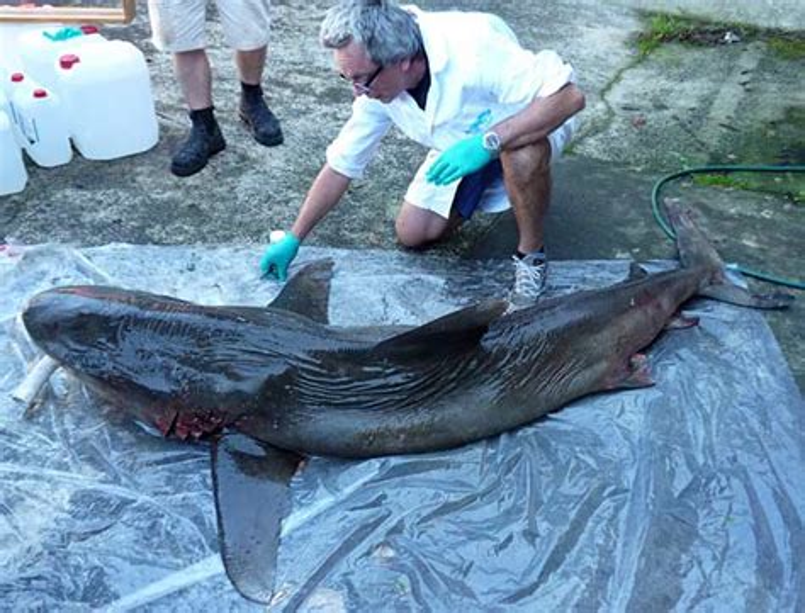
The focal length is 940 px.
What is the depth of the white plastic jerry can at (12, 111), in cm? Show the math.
Opposite edges: (16, 70), (23, 147)
Actual span: about 33.9 cm
Apparent span = sqrt((23 - 16)^2 + (147 - 70)^2) = 77 px
Depth = focal length * actual span / apparent span = 940 * 33.9 / 77 = 413.8 cm
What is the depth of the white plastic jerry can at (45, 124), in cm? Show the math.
Opposite edges: (25, 81), (48, 167)
Actual span: about 38.9 cm
Apparent span = sqrt((48 - 25)^2 + (167 - 81)^2) = 89 px
Depth = focal length * actual span / apparent span = 940 * 38.9 / 89 = 410.9 cm
